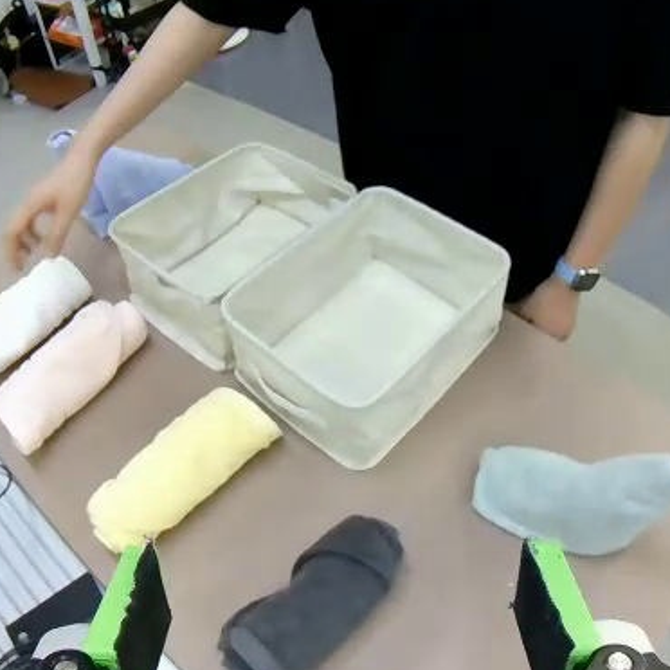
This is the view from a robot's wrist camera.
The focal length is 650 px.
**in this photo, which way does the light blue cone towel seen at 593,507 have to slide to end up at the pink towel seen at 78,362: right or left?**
left

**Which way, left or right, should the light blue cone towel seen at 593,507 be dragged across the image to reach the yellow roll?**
left

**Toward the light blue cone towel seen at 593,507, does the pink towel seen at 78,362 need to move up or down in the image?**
down

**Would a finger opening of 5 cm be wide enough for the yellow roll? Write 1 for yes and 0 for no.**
0

